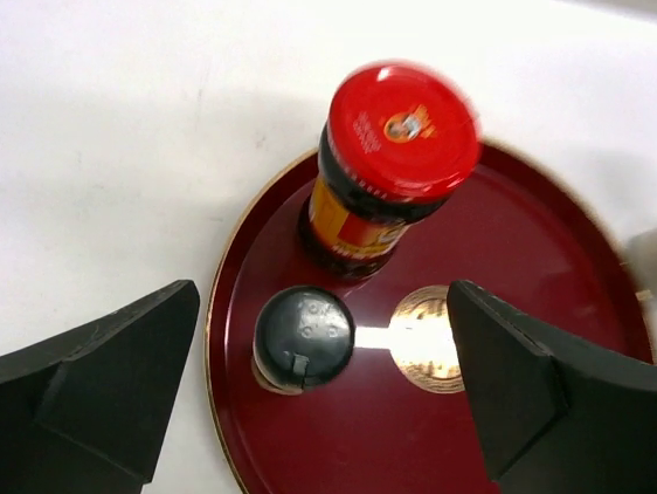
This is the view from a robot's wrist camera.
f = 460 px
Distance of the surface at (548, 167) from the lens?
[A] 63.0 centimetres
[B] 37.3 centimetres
[B]
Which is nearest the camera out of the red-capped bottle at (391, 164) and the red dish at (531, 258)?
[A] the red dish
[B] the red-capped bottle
[B]
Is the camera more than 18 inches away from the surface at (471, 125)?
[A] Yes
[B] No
[B]
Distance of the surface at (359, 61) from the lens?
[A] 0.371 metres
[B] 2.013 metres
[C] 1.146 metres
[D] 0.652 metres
[A]
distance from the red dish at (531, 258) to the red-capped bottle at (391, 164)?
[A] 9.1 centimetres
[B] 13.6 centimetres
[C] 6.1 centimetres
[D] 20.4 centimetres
[D]
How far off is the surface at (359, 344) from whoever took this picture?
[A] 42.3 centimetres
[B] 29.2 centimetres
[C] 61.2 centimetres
[B]
